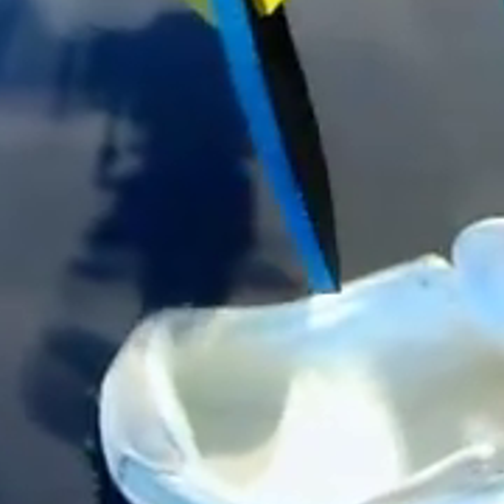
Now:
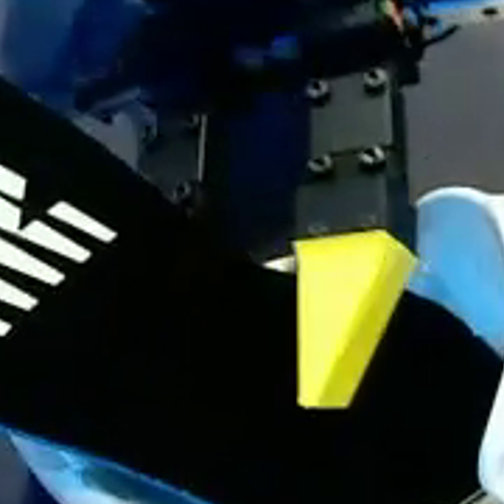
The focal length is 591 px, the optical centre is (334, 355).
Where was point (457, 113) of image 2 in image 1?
[405, 160]
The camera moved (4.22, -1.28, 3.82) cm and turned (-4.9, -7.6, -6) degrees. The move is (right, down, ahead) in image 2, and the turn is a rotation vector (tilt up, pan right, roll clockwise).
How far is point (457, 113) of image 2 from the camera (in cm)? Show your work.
Same point in image 1: (405, 160)
Lens distortion: too large to triangulate
Estimated depth ≈ 34.7 cm
